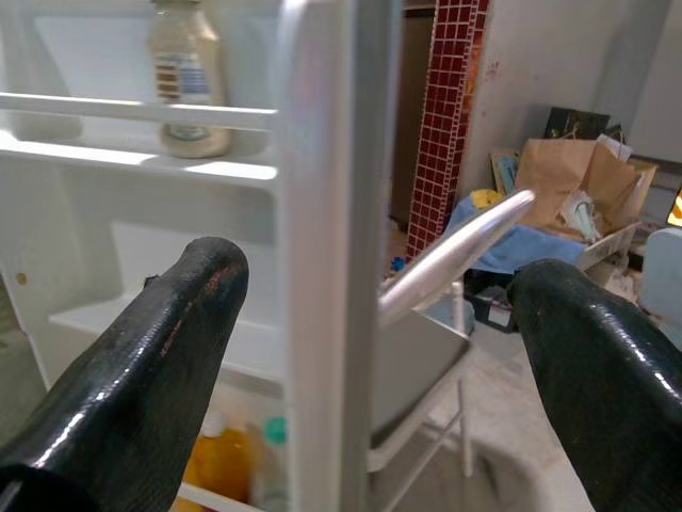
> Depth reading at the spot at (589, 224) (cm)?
123.3
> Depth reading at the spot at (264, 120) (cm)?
29.8
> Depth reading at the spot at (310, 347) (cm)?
38.8
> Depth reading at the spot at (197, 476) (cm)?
54.4
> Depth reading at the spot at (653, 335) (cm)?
6.7
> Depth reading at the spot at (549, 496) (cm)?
94.2
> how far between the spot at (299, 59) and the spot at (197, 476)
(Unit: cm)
51.5
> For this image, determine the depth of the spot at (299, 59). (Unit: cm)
27.0
